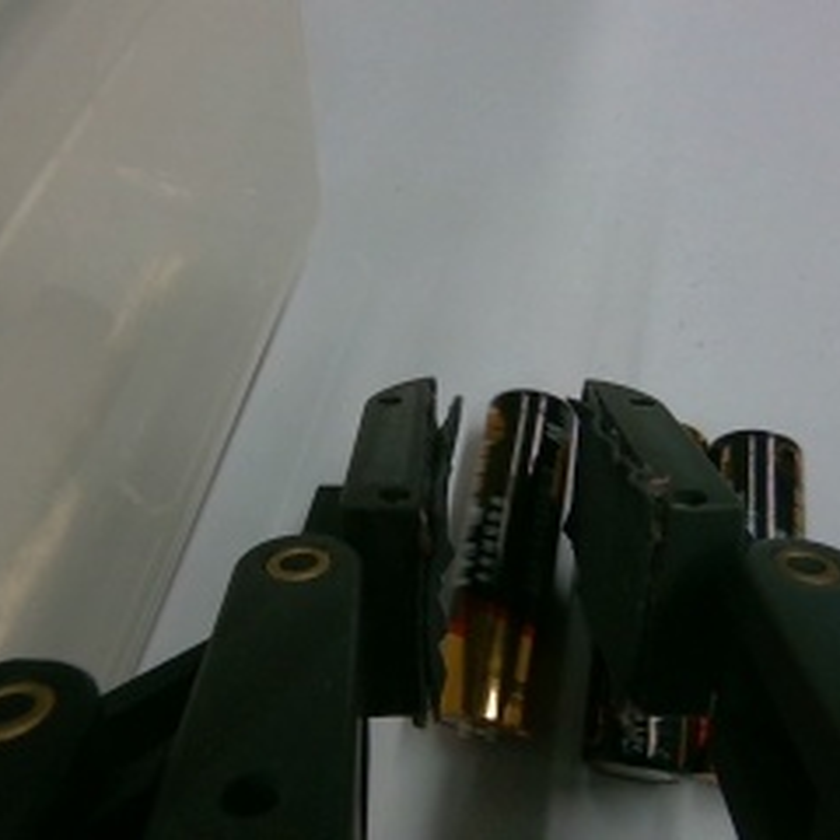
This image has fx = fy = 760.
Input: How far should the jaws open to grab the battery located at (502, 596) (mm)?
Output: About 12 mm across.
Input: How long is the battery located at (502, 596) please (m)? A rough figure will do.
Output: Roughly 0.05 m.
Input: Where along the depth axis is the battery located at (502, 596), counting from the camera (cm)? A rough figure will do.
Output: The depth is 9 cm.
